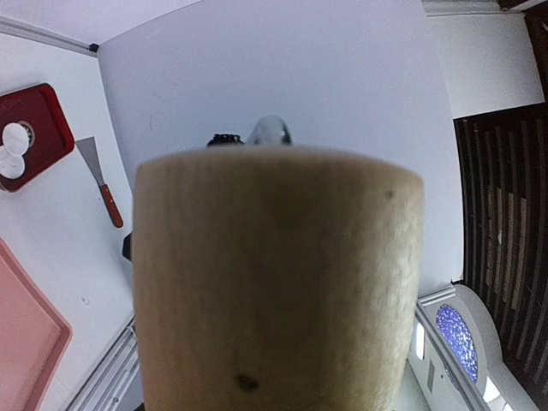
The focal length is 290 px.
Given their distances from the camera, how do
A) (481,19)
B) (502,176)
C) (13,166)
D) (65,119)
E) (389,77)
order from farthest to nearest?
(502,176)
(481,19)
(389,77)
(65,119)
(13,166)

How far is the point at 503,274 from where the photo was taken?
6.357ft

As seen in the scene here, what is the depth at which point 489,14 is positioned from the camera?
0.910m

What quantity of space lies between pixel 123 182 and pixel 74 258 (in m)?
0.307

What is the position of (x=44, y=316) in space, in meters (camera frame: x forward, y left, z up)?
(0.365, 0.375, -0.196)

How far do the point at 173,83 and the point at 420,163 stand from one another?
73.6cm

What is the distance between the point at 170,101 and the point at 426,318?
0.970m

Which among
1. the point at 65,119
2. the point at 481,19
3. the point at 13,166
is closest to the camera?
the point at 13,166

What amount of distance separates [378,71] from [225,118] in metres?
0.437

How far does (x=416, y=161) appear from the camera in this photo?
75.1 cm

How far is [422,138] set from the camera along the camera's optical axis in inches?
28.91

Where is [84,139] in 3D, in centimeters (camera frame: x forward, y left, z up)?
(60.9, 44.7, 14.7)

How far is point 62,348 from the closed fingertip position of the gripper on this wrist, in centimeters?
48.0

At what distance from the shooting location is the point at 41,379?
0.301 metres

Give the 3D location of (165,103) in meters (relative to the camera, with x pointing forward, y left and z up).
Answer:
(0.760, 0.285, 0.273)

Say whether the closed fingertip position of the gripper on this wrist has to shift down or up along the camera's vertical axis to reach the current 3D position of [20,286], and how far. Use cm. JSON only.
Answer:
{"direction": "down", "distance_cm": 8.6}

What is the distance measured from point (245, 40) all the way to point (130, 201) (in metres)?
0.550

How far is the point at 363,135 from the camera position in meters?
0.747

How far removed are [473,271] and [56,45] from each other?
345.9 cm

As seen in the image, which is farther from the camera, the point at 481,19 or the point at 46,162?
the point at 481,19

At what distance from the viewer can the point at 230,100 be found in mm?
749

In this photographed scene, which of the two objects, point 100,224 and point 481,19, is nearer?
point 100,224

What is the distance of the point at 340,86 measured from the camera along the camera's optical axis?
72.0 centimetres

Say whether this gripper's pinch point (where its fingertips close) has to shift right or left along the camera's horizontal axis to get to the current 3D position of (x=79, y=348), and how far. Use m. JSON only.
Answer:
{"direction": "left", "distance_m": 0.363}

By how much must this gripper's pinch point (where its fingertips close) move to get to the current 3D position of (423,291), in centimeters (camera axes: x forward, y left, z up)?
(75.2, -52.3, -25.3)

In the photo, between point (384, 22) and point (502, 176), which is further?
point (502, 176)

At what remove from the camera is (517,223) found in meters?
1.728
